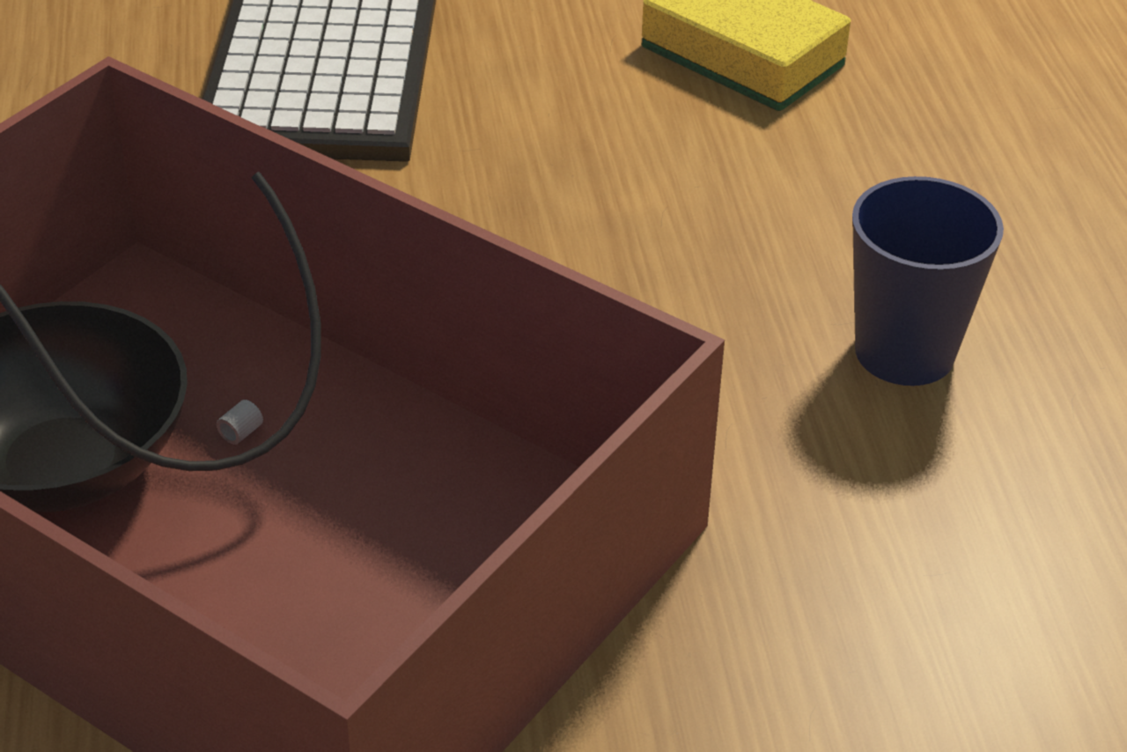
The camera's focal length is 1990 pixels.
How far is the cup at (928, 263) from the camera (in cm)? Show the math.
True size ≈ 10.7 cm
Opposite edges: (928, 177), (928, 383)
Size in pixels = 383 - 177 = 206 px
Distance = focal length × true size / size in pixels = 1990 × 10.7 / 206 = 103.4 cm
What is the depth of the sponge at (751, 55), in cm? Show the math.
True size ≈ 11.7 cm
Opposite edges: (659, 55), (845, 55)
Size in pixels = 845 - 659 = 186 px
Distance = focal length × true size / size in pixels = 1990 × 11.7 / 186 = 125.2 cm
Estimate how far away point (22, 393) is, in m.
1.005
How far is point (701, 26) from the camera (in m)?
1.230
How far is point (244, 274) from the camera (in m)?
1.069
